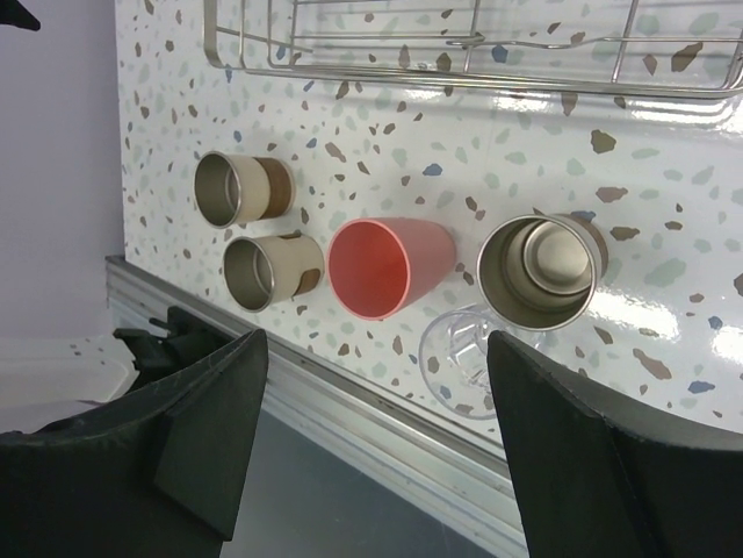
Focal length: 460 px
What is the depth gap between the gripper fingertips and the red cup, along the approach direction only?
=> 20.4 cm
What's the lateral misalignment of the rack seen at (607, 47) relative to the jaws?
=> right: 16.2 cm
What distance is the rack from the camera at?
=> 32.0 cm
